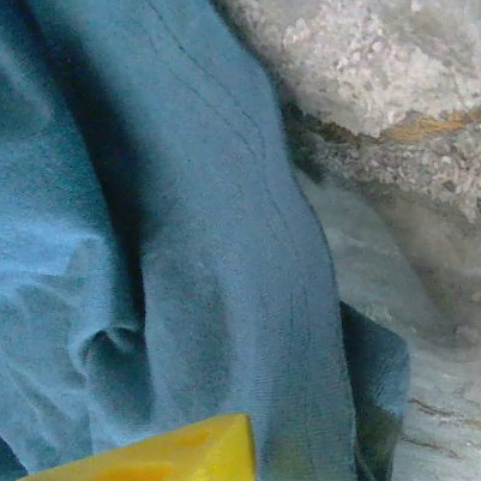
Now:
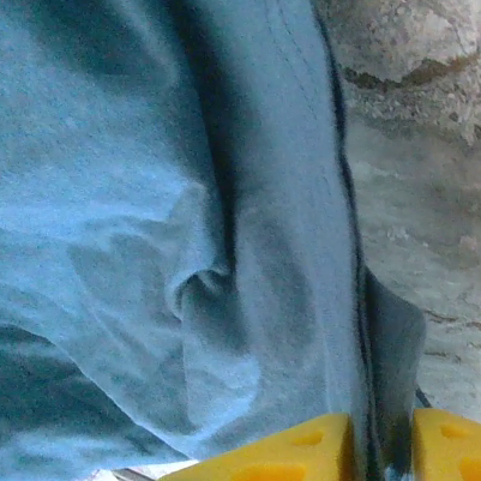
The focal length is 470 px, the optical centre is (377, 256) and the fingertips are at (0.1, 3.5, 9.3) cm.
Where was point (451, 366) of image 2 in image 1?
[445, 460]
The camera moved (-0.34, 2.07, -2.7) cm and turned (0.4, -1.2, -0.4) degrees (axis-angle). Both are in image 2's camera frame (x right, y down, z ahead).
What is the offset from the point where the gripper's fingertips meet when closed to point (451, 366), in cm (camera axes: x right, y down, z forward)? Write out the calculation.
Match in image 1: (445, 460)
Lens distortion: small
With the camera's turn undone = (445, 460) rotated by (-0.4, 1.2, 0.4) degrees = (454, 465)
Parallax in y = 465 - 366 = 99 px
Pixels from centre = 465 - 256 = 209 px
Depth = (focal length × move down - pixels from centre × move ahead) / parallax = (470 × 2.07 - 209 × (-2.7)) / 99 = (972.9 - (-564.3)) / 99 = 1537.2 / 99 = 15.5 cm
Right of the camera = (x - centre x) × depth / focal length = (451 - 377) × 15.5 / 470 = 2.4 cm
Down from the camera = (y - centre y) × depth / focal length = (366 - 256) × 15.5 / 470 = 3.6 cm
From the fingertips = (right, down, depth) - fingertips = (2.4, 3.6, 15.5) - (0.1, 3.5, 9.3) = (2.3, 0.1, 6.2) cm
Between the fingers? no
